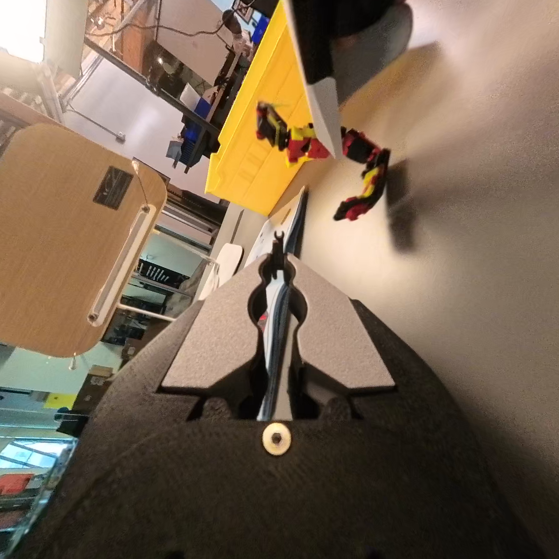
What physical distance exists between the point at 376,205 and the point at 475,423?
14.9 centimetres

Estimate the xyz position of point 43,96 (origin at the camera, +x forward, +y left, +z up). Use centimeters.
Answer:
(268.1, 269.4, 209.2)

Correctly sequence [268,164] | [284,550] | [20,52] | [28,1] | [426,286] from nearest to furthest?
[284,550] → [426,286] → [268,164] → [28,1] → [20,52]

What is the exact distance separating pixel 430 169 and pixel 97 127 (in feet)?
18.851

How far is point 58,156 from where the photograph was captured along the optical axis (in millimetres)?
385

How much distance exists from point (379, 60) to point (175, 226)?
4414mm

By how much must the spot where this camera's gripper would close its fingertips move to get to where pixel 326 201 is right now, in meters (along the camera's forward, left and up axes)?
(0.099, -0.050, 0.068)

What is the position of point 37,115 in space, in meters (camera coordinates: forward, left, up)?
(2.164, 2.228, 1.511)

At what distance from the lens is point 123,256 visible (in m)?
0.375

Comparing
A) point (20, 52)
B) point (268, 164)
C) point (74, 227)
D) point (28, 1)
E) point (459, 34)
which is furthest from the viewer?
point (20, 52)

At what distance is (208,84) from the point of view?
4757 millimetres

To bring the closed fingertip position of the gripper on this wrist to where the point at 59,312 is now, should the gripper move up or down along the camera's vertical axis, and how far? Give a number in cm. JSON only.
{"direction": "down", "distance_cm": 6.6}

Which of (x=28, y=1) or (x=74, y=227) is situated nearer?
(x=74, y=227)

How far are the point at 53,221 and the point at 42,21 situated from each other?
577 mm

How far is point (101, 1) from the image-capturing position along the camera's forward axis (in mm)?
3449

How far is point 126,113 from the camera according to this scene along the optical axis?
4344mm

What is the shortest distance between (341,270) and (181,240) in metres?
4.403

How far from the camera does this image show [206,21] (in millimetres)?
4542

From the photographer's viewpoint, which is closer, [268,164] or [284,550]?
[284,550]

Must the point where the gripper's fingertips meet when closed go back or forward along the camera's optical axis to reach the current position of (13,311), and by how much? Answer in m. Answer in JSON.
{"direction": "forward", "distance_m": 0.201}

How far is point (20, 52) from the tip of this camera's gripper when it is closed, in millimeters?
908

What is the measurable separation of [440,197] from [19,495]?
5556 mm

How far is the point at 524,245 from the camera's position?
10.1cm

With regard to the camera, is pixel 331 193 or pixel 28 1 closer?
pixel 331 193

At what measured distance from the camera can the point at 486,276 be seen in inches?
4.28

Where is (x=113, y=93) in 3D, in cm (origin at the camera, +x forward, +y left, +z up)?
(426.5, 302.0, 338.0)

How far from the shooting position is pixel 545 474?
0.246 ft
